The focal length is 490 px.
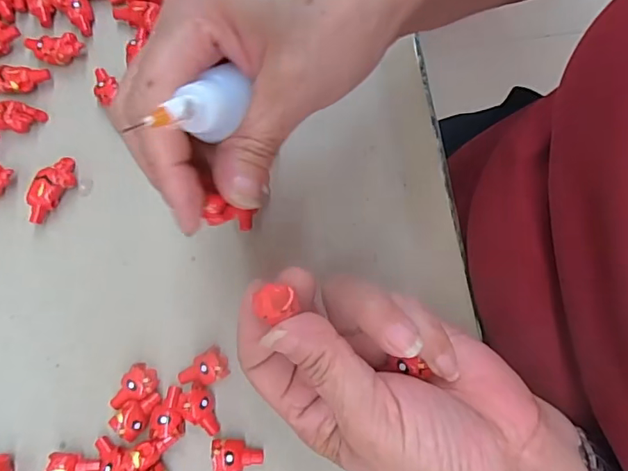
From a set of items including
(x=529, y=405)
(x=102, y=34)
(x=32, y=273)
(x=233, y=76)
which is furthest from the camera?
(x=102, y=34)

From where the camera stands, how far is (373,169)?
30.6 cm

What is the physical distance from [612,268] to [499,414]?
2.78 inches

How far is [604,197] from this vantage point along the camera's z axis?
197 mm

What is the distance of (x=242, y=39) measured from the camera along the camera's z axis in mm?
169

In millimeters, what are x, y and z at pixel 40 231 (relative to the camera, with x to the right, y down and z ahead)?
(-162, -3, 290)

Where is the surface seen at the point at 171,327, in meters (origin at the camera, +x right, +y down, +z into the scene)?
(-0.077, 0.050, 0.268)

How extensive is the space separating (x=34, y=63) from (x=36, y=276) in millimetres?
141

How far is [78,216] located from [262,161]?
0.161 meters

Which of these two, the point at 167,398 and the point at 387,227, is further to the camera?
the point at 387,227

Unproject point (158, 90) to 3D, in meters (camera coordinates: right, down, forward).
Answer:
(-0.052, -0.048, 0.162)

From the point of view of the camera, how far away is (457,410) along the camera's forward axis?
188 millimetres

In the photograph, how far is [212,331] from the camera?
0.270 metres

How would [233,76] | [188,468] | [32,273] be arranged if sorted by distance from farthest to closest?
1. [32,273]
2. [188,468]
3. [233,76]

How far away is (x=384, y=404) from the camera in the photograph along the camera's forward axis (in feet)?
0.606

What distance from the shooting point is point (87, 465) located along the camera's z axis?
0.816ft

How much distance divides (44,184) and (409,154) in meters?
0.218

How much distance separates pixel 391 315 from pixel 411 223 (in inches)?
4.34

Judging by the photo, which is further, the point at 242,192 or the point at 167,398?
the point at 167,398

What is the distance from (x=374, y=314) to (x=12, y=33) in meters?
0.295

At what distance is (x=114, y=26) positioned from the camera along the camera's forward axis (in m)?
0.324

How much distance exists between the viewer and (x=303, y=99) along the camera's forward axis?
176mm
